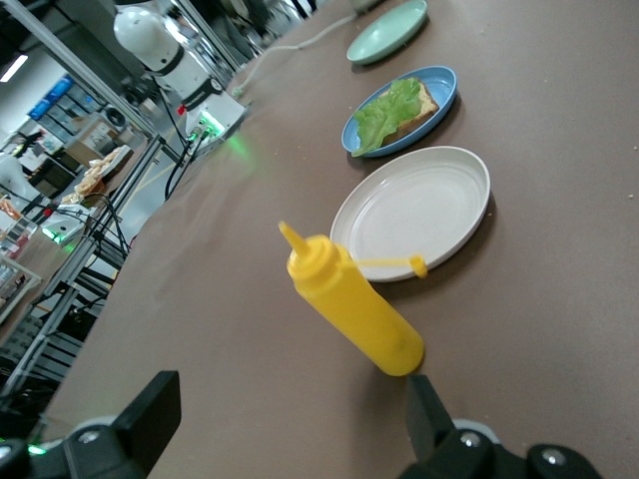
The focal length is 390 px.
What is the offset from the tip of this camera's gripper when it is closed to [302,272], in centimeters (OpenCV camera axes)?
(-0.3, -3.8, 9.9)

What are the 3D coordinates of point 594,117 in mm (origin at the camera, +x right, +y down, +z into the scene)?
(282, -128, 396)

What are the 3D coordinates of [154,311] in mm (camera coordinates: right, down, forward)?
(-308, 130, 705)

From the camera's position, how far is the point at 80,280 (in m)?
1.523

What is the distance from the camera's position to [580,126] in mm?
399

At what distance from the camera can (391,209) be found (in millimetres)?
484

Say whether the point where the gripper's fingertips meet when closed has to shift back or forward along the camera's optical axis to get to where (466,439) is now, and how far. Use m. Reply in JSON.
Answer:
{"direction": "back", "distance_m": 0.061}

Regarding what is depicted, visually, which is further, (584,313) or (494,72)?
(494,72)

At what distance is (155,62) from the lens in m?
1.056

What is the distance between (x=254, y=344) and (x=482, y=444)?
0.411 metres

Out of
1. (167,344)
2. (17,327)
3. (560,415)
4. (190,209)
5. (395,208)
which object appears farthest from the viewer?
(17,327)

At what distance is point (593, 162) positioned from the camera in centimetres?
36.2

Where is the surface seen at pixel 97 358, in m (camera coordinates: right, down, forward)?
(-0.424, 0.222, 0.723)

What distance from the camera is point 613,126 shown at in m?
0.375

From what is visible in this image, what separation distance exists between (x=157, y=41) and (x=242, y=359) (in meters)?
0.932

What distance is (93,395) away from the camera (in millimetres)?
644

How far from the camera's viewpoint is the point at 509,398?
278mm

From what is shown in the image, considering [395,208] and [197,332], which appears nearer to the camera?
[395,208]

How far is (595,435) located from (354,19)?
1.231 metres

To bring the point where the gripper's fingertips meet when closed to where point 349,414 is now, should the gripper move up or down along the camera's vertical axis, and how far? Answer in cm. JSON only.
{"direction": "down", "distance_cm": 9.6}

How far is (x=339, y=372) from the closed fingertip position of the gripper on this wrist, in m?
0.230

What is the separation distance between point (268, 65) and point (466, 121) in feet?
3.758

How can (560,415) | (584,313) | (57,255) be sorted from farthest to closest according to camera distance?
1. (57,255)
2. (584,313)
3. (560,415)

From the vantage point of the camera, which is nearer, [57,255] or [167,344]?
[167,344]

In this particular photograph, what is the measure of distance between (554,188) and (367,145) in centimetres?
27.2

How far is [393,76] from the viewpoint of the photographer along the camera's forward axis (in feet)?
2.442

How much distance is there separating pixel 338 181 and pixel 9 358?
1317mm
